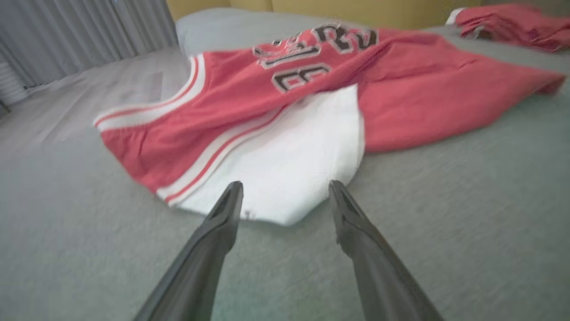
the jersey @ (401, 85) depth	185 millimetres
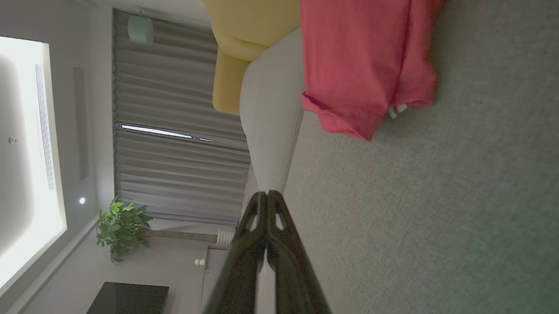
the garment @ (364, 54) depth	174 millimetres
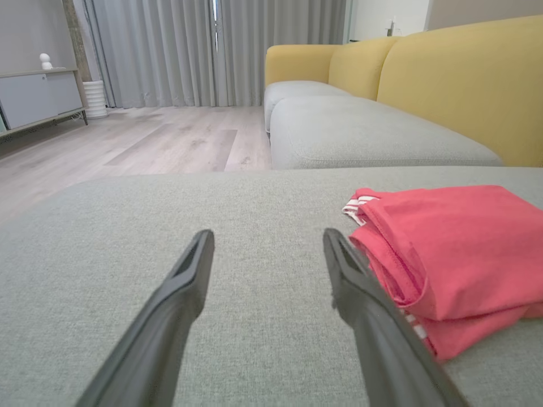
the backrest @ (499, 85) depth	746 millimetres
